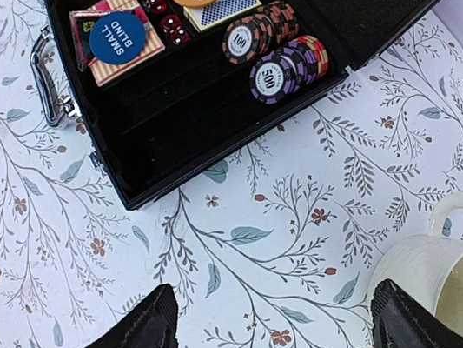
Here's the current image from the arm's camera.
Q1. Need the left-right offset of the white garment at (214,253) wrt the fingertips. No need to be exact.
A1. No white garment in view

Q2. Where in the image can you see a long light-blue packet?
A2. No long light-blue packet visible

